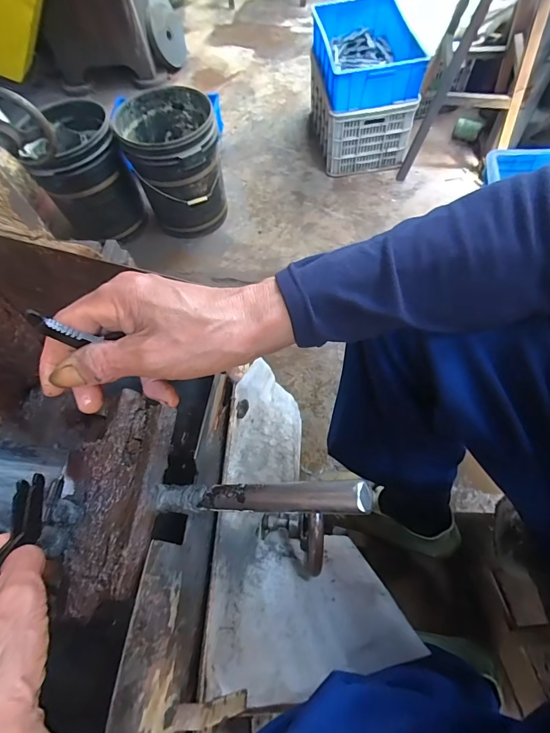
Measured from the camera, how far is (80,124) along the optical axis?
1490mm

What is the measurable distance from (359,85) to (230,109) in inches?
36.78

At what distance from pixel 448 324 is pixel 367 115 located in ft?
5.467

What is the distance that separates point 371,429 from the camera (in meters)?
0.436

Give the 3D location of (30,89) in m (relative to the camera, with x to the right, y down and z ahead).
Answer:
(-1.369, -1.554, 2.111)

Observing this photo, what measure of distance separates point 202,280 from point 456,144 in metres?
1.392

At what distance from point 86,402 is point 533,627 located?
67.2cm

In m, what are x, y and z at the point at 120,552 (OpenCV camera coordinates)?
(-0.115, 0.139, 0.281)

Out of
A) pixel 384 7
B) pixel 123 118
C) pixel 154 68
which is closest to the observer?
pixel 123 118

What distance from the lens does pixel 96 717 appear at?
352 millimetres

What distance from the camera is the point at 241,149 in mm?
1946

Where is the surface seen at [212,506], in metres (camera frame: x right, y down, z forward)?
(-0.048, 0.107, 0.288)

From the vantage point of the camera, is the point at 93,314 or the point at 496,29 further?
the point at 496,29

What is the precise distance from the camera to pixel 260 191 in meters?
1.809

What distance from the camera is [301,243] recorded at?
1607mm

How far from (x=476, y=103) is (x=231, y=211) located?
3.461 ft

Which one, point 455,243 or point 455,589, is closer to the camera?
point 455,243

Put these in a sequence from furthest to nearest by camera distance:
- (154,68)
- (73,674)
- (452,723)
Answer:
(154,68)
(73,674)
(452,723)

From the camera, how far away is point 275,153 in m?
1.930

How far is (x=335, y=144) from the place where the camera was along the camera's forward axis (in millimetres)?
1659

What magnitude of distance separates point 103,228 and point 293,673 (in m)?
1.647

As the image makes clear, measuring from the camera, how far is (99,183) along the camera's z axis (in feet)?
4.756

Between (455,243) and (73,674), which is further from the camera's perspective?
(73,674)
